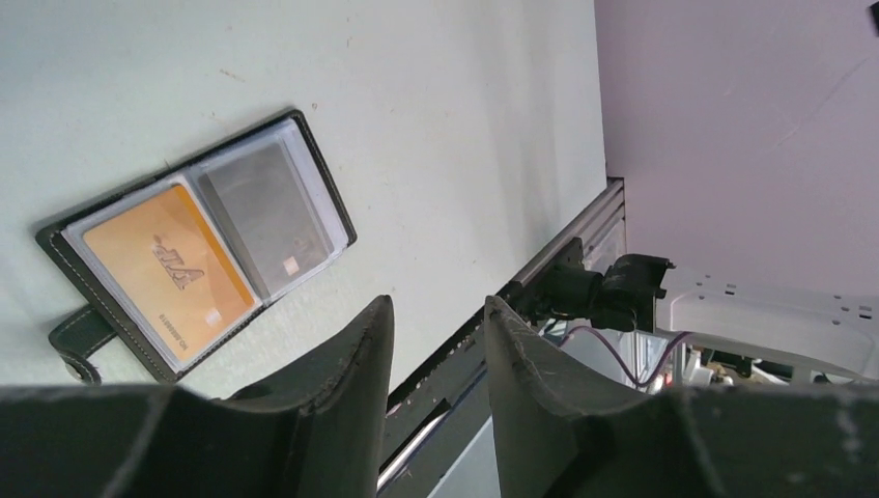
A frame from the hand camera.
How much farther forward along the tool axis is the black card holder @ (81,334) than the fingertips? approx. 2.6 centimetres
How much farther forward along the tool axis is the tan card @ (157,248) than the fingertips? approx. 7.0 centimetres
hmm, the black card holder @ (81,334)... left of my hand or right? left
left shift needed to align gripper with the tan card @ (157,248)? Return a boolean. true
